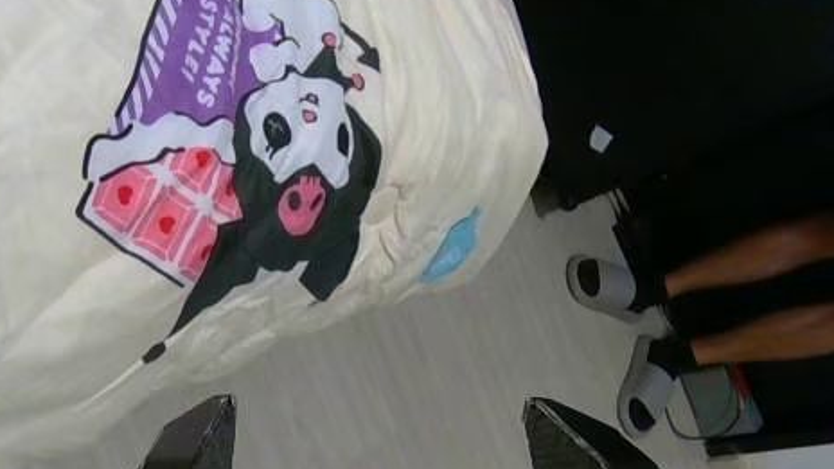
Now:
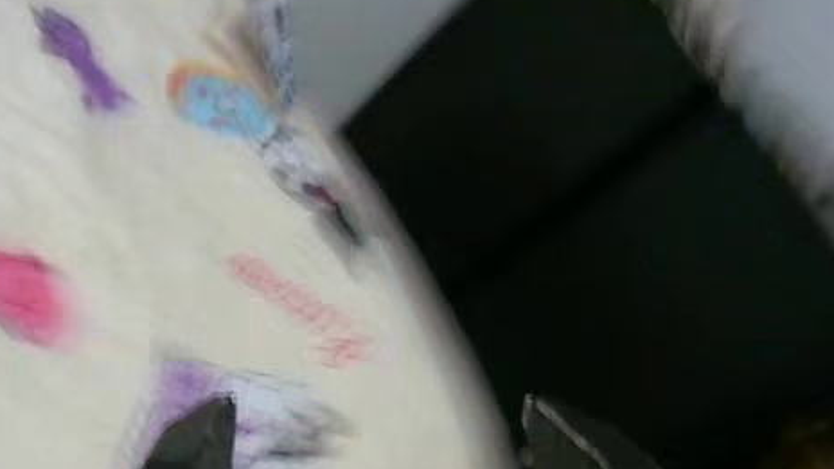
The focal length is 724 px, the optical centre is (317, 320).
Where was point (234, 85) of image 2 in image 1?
out of view
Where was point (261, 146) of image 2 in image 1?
out of view
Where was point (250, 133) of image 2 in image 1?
out of view
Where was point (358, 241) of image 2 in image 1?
out of view
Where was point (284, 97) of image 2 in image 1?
out of view
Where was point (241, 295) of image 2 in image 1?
out of view
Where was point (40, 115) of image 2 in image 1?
out of view
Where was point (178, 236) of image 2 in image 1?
out of view
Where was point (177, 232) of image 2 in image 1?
out of view
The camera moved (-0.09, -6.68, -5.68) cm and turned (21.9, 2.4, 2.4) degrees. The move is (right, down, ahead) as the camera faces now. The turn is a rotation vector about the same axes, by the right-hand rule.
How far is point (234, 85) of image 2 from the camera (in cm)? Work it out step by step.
Same point in image 1: out of view, so can't triangulate
Depth ≈ 85.1 cm
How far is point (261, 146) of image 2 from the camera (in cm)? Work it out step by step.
Same point in image 1: out of view, so can't triangulate
Depth ≈ 81.0 cm
